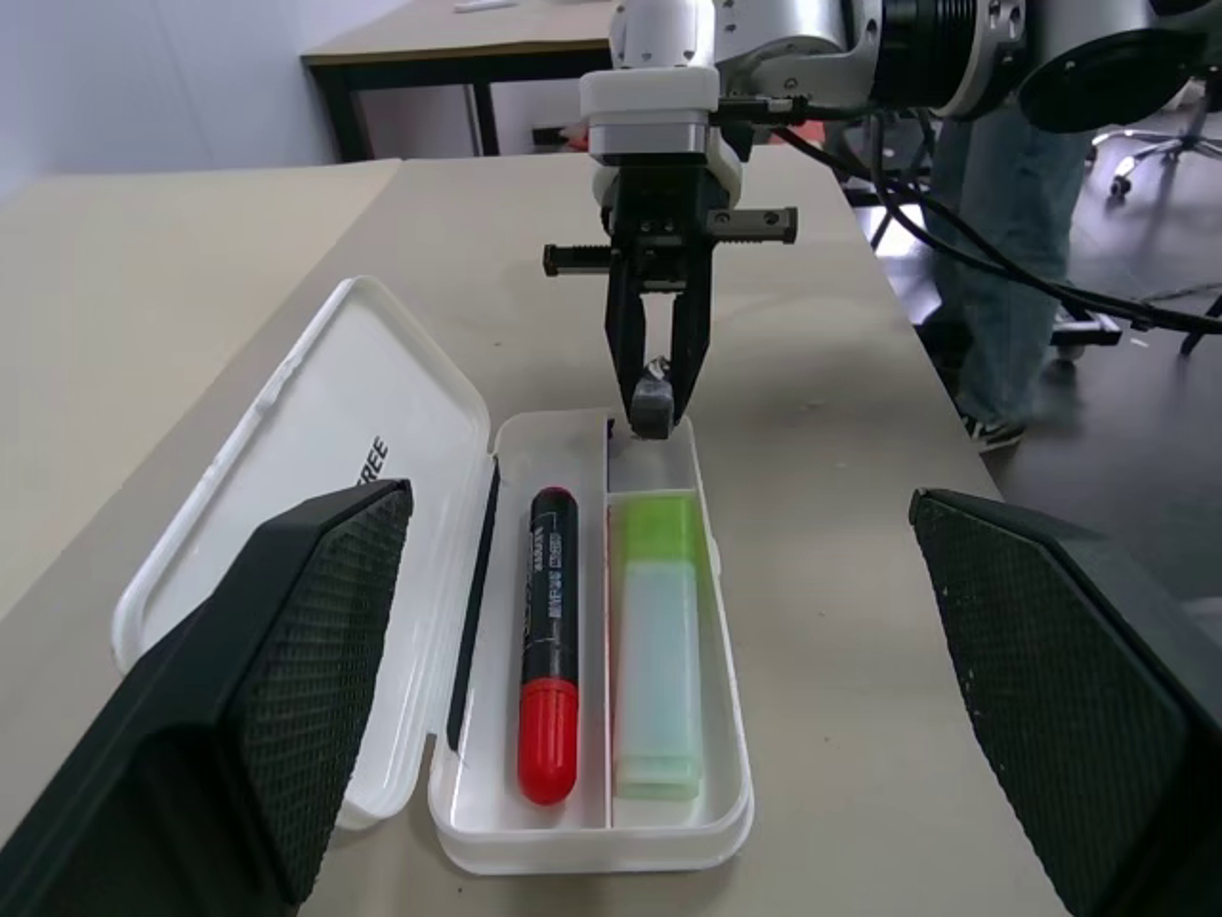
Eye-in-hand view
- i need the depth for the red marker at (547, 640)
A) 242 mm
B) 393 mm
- A)
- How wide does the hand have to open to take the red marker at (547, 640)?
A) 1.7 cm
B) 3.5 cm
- A)
